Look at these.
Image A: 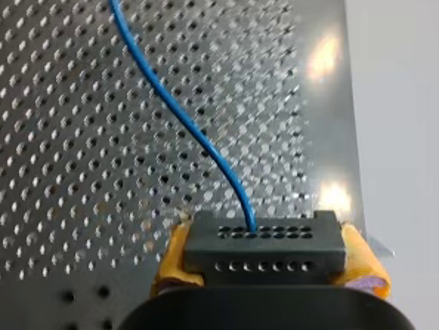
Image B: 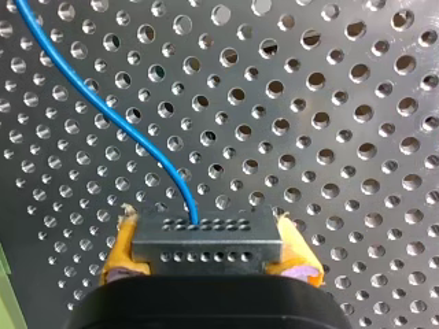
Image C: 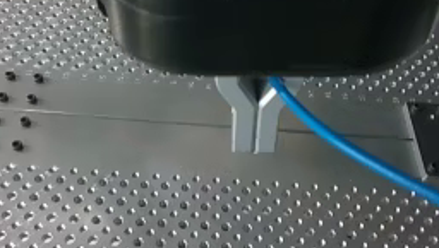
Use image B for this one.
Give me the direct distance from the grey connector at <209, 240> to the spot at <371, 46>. 13.7cm
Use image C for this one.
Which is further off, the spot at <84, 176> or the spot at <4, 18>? The spot at <4, 18>
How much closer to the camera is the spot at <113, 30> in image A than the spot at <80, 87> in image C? 14.7cm
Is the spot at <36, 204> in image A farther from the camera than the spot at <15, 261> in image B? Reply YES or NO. YES
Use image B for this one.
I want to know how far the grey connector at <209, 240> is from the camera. 11.1cm
